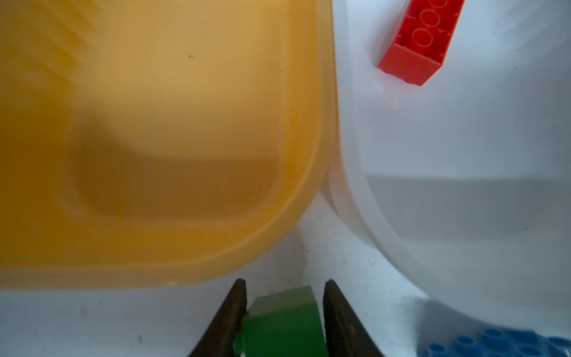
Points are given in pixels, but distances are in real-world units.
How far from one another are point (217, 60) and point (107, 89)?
0.246ft

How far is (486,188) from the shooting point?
127 millimetres

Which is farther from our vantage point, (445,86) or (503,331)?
(445,86)

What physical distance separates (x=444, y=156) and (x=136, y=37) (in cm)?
22.6

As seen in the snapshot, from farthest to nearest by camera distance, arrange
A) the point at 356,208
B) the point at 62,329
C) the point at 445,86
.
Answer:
the point at 445,86
the point at 62,329
the point at 356,208

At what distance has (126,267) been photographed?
0.05 m

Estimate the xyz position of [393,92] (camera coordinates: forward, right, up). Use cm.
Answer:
(13.9, 7.6, 5.3)

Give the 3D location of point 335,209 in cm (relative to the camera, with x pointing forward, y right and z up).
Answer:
(12.4, 3.2, -2.0)

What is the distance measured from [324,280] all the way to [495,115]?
0.16 m

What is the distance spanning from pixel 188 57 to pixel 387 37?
145 millimetres

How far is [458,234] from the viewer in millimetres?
120

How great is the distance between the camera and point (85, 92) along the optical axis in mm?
131

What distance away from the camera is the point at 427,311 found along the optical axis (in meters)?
0.11

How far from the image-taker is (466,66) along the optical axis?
145mm

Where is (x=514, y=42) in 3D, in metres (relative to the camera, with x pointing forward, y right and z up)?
(0.146, 0.168, 0.090)

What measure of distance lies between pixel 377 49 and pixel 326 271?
0.15 metres

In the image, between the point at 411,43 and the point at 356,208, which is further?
the point at 411,43

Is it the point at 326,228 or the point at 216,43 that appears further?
the point at 216,43

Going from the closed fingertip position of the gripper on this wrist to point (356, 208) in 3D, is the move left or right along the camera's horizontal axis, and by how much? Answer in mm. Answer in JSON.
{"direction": "right", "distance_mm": 23}

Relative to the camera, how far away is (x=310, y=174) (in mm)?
61

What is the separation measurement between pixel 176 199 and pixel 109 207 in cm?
3.9

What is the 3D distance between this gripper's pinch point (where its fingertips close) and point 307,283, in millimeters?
26

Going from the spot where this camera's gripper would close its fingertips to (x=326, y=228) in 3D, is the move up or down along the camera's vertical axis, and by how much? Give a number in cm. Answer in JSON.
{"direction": "up", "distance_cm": 2.0}

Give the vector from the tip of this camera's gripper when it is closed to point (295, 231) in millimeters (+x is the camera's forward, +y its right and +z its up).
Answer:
(27, 8, 18)

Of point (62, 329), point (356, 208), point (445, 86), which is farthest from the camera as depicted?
point (445, 86)

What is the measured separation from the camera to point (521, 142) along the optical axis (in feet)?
0.44

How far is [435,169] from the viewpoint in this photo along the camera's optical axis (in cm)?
12.8
